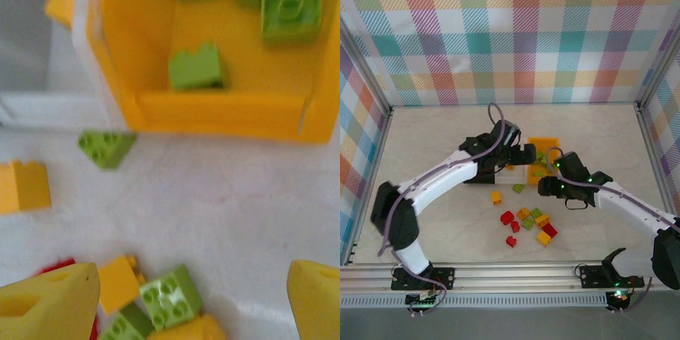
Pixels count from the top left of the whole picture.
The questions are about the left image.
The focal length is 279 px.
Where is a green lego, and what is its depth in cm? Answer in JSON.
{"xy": [171, 296], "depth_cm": 18.6}
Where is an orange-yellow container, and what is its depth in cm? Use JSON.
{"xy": [219, 114], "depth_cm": 15.3}
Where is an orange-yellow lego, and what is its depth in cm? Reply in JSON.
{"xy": [118, 284], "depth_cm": 19.7}
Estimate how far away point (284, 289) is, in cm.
17.8
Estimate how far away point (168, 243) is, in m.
0.207
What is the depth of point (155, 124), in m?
0.171
